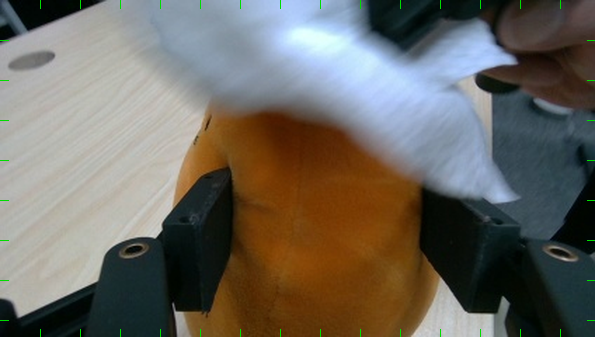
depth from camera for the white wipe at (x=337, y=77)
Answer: 6.5 centimeters
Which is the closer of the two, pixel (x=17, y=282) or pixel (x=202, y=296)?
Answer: pixel (x=202, y=296)
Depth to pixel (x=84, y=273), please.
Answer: 18.3 centimeters
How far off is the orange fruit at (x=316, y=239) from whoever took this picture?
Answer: 7.8 centimeters
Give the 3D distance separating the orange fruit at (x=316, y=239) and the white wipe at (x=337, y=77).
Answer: 4.0 centimeters
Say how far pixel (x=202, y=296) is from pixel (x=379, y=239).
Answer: 4.6 centimeters
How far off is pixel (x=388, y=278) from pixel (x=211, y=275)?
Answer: 4.6 centimeters
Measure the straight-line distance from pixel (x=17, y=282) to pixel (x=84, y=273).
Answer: 3.8 centimeters
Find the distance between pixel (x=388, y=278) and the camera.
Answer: 8.1 centimeters
